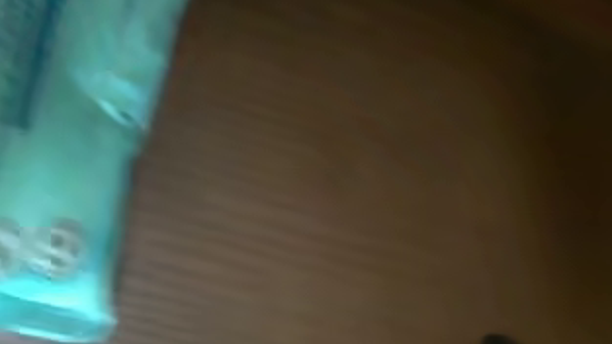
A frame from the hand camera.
Checking: how far is pixel (339, 77) from my camera right now (cm)? Roughly is fine. Return JSON.
Answer:
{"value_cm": 19}
From the camera, how far is pixel (77, 77) (cm)? Roughly is fine. Return JSON.
Answer:
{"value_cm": 14}
Quick one: depth of pixel (231, 190) (cm)? Roughly is fine. Return JSON.
Answer:
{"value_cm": 18}
Please tell me the depth of pixel (495, 253) as seen from the camera. Give it in cm. Roughly is fine. Return JSON.
Answer:
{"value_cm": 22}
How far into the scene is pixel (444, 311), counting from the camera (cm)? Roughly is fine. Return JSON.
Answer:
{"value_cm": 22}
